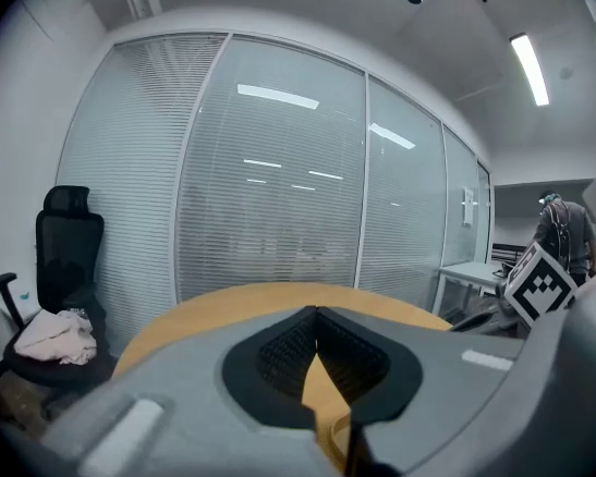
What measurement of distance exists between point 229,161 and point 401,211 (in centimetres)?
123.8

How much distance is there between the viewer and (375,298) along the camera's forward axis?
2.337 feet

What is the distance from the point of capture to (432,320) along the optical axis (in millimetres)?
479

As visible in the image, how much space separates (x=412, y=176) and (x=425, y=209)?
0.330 meters

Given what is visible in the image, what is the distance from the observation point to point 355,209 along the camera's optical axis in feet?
3.338

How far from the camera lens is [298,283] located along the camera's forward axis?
2.953ft

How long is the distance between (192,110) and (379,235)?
56.66 inches

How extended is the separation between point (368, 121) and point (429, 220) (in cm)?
103.2

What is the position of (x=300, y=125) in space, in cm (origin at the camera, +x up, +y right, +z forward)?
(68.2, 0.1, 86.9)

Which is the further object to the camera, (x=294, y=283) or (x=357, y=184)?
(x=357, y=184)

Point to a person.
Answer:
[564,228]

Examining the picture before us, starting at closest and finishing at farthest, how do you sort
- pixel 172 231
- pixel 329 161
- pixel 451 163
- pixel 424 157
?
pixel 172 231 → pixel 329 161 → pixel 424 157 → pixel 451 163

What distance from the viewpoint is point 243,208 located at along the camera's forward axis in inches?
33.68

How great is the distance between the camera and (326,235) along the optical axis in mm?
987

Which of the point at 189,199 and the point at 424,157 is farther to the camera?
the point at 424,157

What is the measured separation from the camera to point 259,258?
905 millimetres

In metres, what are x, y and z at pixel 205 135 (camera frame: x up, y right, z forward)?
(0.552, -0.521, 0.752)

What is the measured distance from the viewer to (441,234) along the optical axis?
1.310 metres
